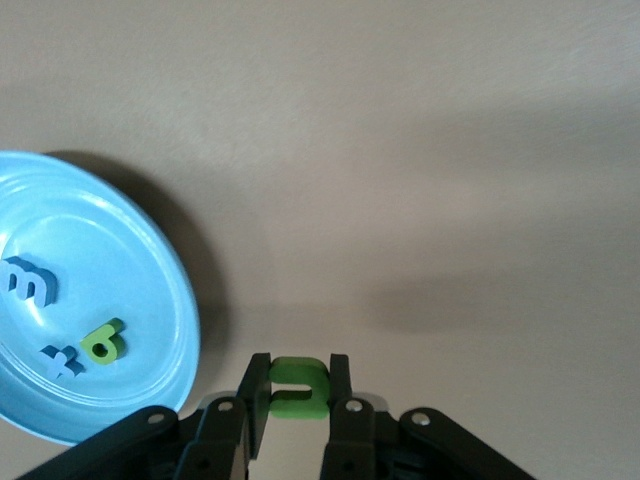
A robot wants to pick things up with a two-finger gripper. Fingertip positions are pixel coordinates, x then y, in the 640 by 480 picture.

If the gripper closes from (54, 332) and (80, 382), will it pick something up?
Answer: Yes

